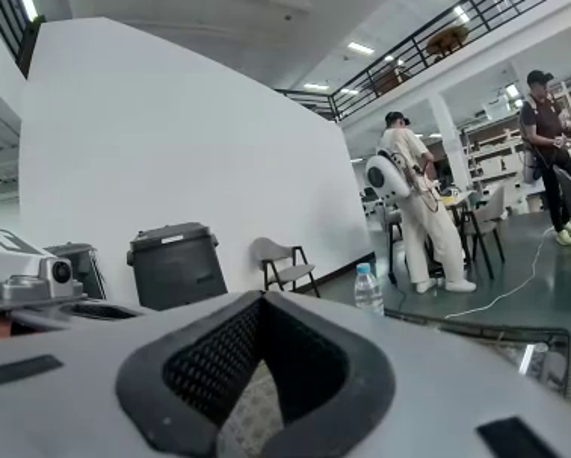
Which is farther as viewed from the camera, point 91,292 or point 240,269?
point 240,269

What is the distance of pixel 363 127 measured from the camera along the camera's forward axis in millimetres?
4273

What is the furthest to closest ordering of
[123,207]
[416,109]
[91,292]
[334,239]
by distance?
1. [416,109]
2. [334,239]
3. [123,207]
4. [91,292]

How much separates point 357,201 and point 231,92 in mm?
2086

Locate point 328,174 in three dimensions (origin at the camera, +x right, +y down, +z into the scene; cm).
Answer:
(53.9, -65.6, 274.6)

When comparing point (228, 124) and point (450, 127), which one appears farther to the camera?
point (450, 127)

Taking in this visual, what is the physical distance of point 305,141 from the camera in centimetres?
256.5

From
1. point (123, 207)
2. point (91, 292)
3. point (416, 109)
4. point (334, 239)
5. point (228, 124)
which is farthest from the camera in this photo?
point (416, 109)

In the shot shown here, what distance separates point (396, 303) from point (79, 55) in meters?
3.559

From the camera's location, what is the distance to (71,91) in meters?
1.201

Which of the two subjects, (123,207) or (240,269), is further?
(240,269)

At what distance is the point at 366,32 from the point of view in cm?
425.1

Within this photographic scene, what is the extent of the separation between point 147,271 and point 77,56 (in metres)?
2.023

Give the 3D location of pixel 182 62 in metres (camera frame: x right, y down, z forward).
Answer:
(-1.032, -1.616, 1.732)

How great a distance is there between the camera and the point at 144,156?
1.600 metres

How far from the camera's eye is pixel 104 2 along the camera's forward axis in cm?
213.1

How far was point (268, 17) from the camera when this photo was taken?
3.624 metres

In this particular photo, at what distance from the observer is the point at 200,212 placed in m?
1.878

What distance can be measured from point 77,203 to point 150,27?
456.0cm

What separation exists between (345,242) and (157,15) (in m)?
5.463

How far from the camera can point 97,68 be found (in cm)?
129.5

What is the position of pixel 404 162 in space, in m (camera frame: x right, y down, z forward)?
(0.919, -0.473, 1.607)

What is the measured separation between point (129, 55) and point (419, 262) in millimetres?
3269
